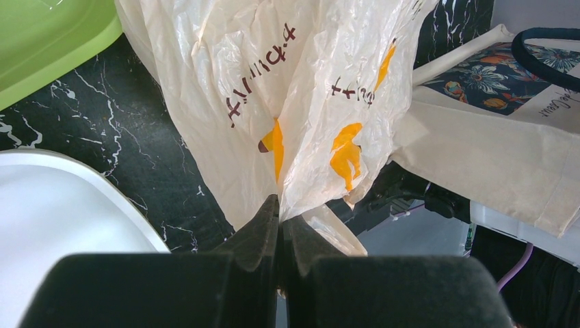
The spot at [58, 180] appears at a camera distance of 27 cm.
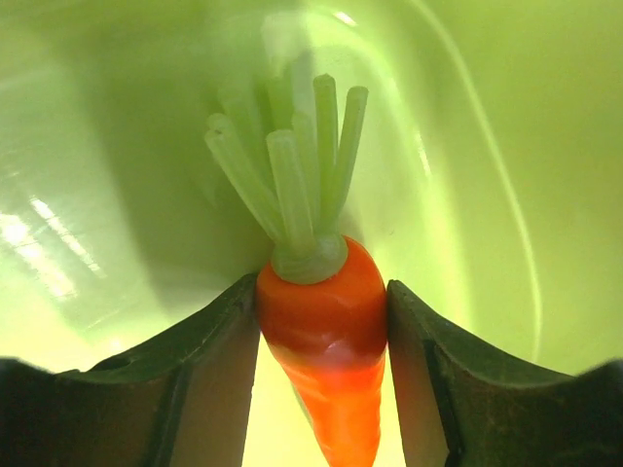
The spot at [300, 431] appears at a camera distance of 21 cm.
